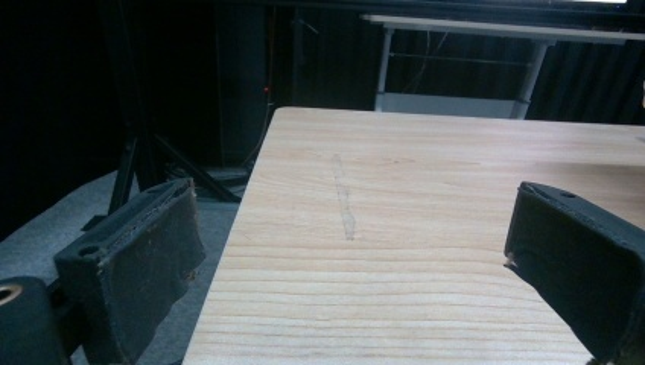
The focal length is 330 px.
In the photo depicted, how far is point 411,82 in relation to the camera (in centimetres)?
134.1

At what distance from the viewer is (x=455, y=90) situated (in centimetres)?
135.8

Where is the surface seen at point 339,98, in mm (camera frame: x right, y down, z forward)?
(72, -355, 1384)

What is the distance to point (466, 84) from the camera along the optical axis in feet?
4.422

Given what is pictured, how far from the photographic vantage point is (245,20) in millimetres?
1198

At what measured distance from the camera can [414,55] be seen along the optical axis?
1283 mm

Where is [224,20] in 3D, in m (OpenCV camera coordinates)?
(-0.359, -0.592, 1.198)

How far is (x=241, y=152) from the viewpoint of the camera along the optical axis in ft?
4.778

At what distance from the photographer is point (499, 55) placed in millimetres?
1293

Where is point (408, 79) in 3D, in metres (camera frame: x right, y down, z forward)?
(0.347, -0.417, 1.335)

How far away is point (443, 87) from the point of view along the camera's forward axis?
1.354 meters

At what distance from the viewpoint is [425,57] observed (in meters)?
1.290
